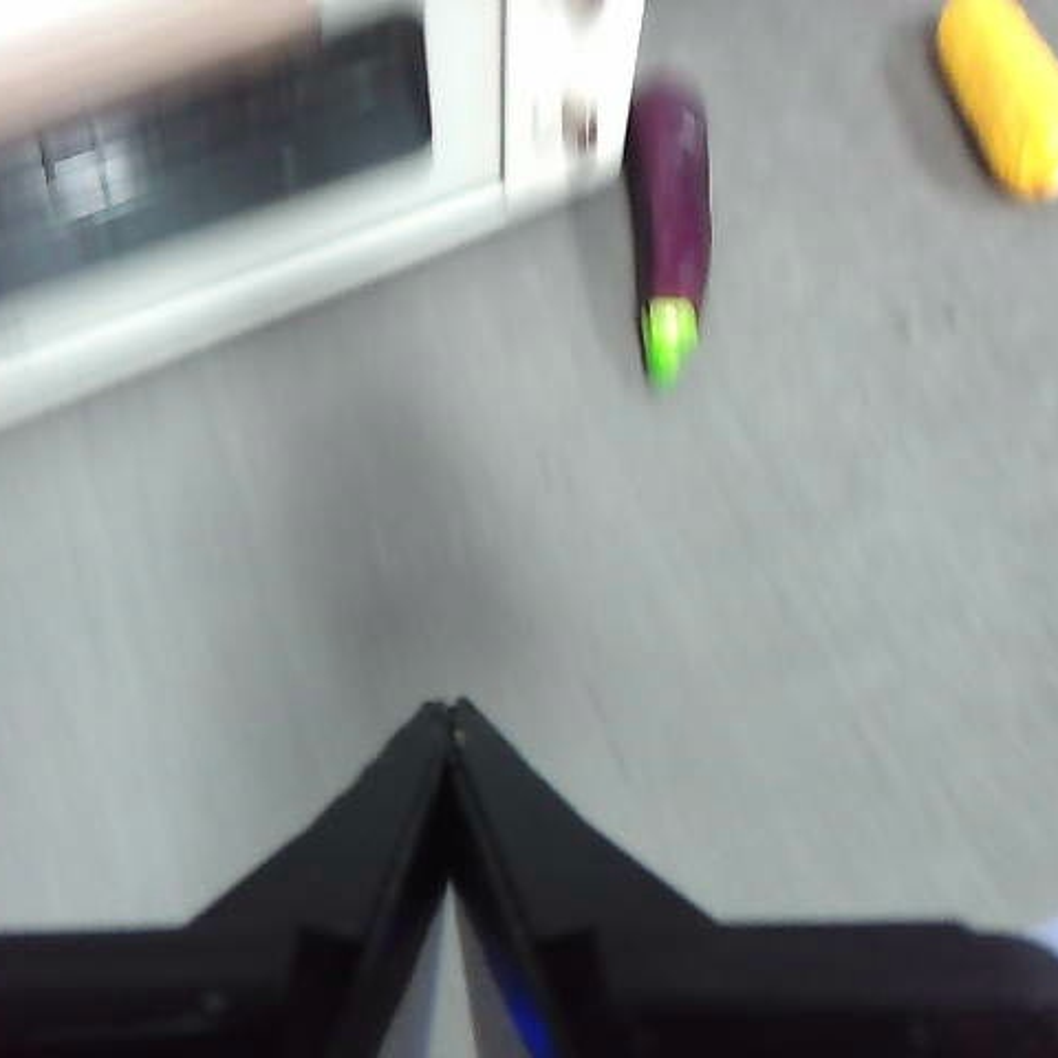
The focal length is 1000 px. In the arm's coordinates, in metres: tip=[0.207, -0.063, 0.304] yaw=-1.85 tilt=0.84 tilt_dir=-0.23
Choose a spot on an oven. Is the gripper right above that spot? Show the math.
Oven: at (166, 177)
Spot straight below the gripper: (497, 965)
Offset right in the picture ≈ -0.123 m
Offset up in the picture ≈ 0.287 m
Picture right, in the arm's axes = (cos(yaw), sin(yaw)) = (cos(-1.85), sin(-1.85)) = (-0.276, -0.961)
Picture up, in the arm's axes = (-sin(yaw), cos(yaw)) = (0.961, -0.276)
Move = offset right · picture right + offset up · picture up = -0.123 · (-0.276, -0.961) + 0.287 · (0.961, -0.276) = (0.310, 0.039) m
Goal = tip + move = (0.207, -0.063) + (0.310, 0.039) = (0.517, -0.024) m
Distance to move = √(0.310² + 0.039²) = 0.312 m
Lined up (within 0.02 m)? 0.312 ≥ 0.02, so no
